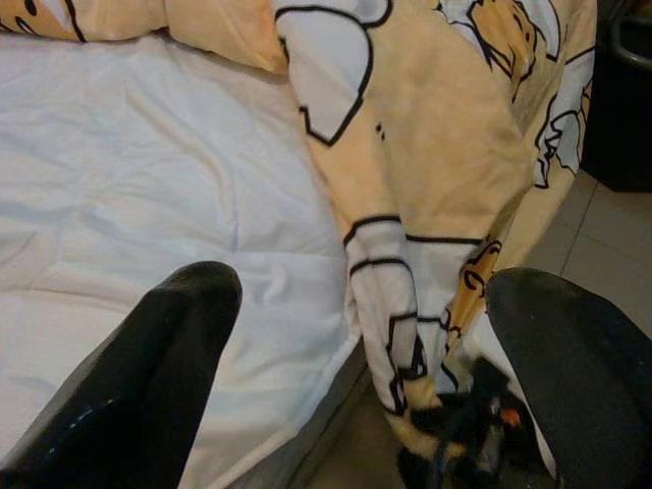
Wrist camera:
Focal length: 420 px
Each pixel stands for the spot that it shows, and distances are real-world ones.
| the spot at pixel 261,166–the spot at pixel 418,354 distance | 196 millimetres |
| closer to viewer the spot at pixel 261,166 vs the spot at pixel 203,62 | The spot at pixel 261,166 |
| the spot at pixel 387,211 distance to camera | 321 millimetres |
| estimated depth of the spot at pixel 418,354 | 337 millimetres |
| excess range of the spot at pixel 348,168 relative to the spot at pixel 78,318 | 73 millimetres |
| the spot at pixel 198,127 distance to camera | 333 millimetres |
